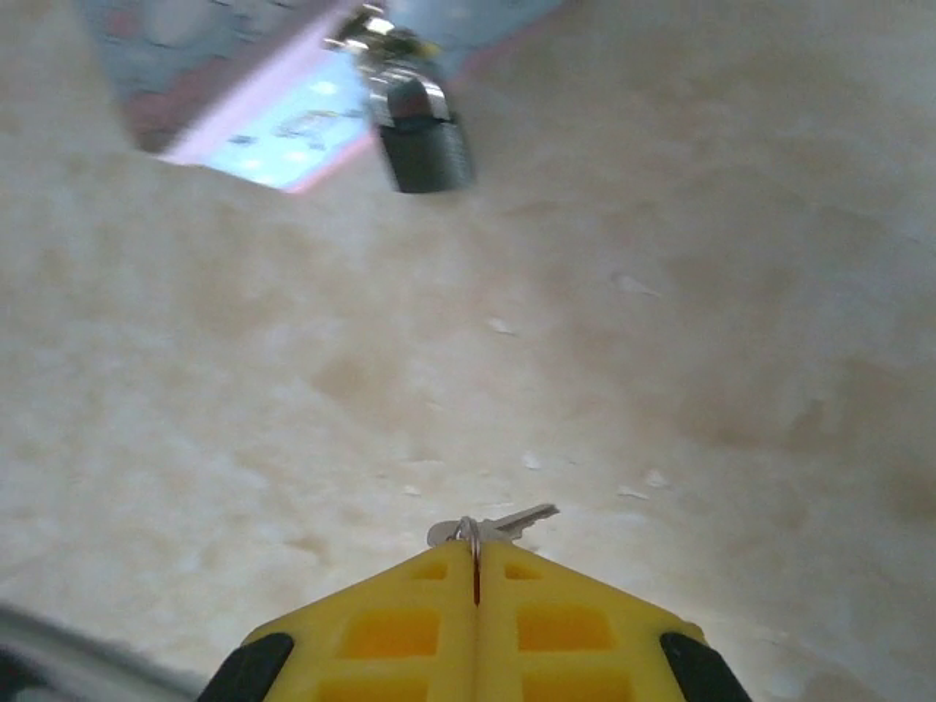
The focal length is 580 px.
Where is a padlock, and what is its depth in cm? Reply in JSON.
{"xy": [417, 125], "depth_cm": 20.8}
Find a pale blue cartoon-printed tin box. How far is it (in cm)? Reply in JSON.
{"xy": [228, 87], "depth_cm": 17.9}
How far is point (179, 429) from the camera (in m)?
0.29
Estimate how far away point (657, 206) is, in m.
0.21
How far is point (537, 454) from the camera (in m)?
0.23
